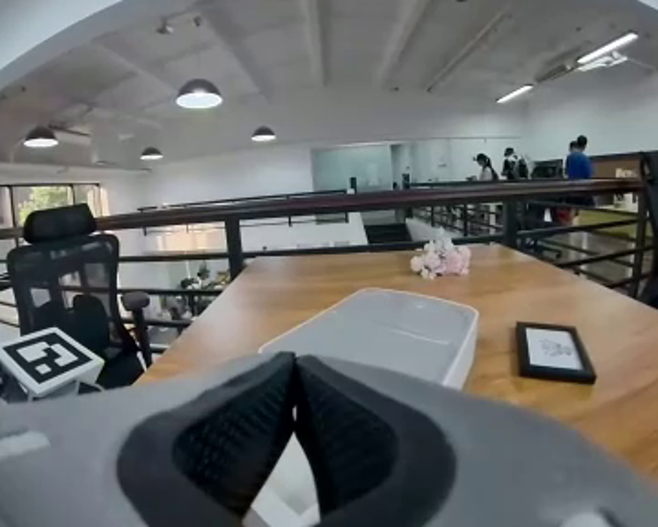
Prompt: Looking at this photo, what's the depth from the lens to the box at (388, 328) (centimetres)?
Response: about 39.4 centimetres

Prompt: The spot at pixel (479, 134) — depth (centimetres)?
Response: about 483.1 centimetres

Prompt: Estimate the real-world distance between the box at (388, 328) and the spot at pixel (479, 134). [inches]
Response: about 232.1 inches

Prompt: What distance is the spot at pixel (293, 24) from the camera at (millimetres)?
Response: about 2605 millimetres

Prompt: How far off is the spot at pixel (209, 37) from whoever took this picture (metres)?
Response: about 2.455 metres

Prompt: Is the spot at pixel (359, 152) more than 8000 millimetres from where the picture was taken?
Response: nope

